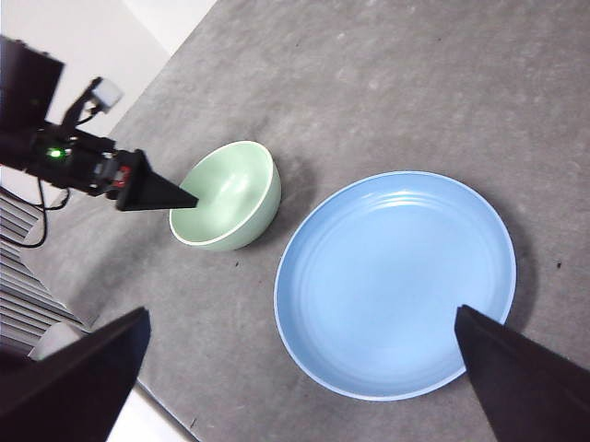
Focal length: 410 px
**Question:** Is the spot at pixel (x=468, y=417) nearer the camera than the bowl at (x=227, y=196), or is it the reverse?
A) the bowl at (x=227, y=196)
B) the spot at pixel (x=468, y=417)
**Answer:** B) the spot at pixel (x=468, y=417)

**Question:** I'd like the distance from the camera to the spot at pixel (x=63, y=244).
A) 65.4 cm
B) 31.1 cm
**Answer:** A) 65.4 cm

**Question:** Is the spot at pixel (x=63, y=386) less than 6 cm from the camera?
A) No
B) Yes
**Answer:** A) No

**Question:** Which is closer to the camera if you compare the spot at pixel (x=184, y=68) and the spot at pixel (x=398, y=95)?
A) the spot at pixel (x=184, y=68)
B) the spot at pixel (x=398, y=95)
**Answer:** B) the spot at pixel (x=398, y=95)

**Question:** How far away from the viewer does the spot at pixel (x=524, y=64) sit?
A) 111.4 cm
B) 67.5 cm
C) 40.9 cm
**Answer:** C) 40.9 cm

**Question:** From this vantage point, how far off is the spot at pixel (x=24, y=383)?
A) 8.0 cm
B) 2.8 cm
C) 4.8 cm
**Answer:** A) 8.0 cm

